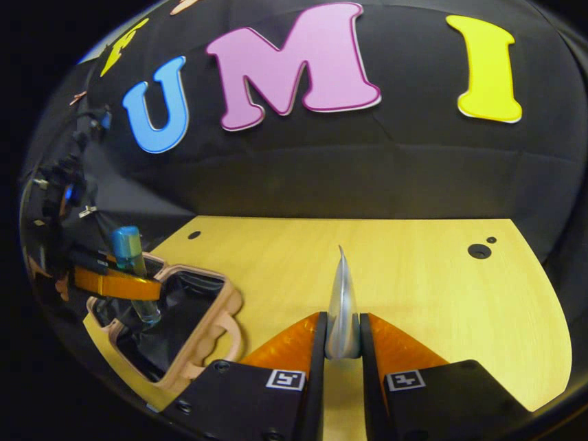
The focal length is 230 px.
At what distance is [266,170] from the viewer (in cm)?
54.3

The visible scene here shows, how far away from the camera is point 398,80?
29.7 cm

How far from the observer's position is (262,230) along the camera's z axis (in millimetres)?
658

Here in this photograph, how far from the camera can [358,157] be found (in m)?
0.440

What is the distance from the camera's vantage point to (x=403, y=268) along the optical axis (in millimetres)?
377

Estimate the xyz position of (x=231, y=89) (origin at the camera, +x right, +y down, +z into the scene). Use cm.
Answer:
(-16.1, -32.9, 40.5)

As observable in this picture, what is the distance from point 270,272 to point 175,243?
481 millimetres

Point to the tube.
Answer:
(341, 310)

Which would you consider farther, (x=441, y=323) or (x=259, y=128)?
(x=259, y=128)

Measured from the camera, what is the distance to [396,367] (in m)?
0.063

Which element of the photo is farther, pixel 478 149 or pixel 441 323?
pixel 478 149

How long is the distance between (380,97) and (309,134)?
0.564 ft

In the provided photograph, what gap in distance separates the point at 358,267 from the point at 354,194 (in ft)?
0.679

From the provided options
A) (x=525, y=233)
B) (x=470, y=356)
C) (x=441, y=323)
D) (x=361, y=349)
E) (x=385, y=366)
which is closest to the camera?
(x=385, y=366)

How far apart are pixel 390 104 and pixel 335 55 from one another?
15.6cm

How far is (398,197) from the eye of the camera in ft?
1.563

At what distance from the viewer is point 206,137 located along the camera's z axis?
51.5 cm

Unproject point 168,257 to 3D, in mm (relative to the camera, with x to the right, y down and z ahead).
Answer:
(-450, 142, 678)
